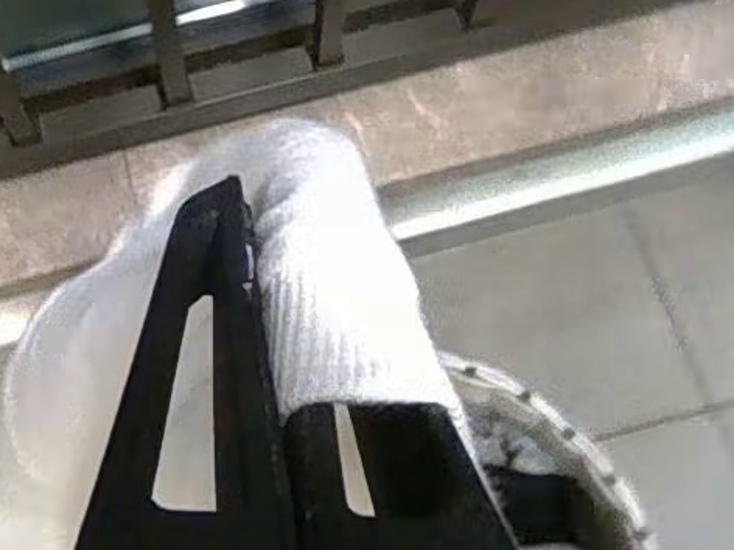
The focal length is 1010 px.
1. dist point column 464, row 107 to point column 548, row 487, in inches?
About 13.0 inches apart.
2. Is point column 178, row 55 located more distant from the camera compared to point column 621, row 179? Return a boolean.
False
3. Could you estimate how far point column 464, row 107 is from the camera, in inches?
I'd estimate 36.1 inches.
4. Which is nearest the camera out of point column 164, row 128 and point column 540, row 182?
Point column 164, row 128 is the nearer one.
